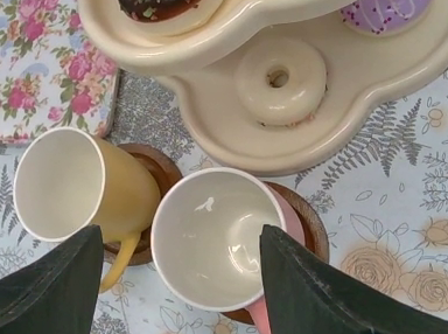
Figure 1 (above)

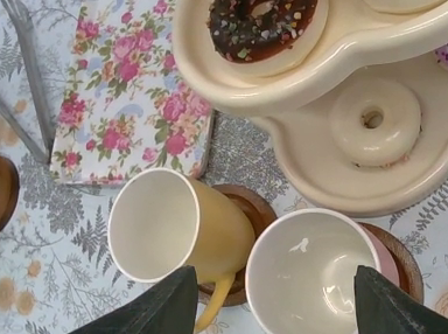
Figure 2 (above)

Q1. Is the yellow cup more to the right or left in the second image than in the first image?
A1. Right

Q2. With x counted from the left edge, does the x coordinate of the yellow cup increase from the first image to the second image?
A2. Yes

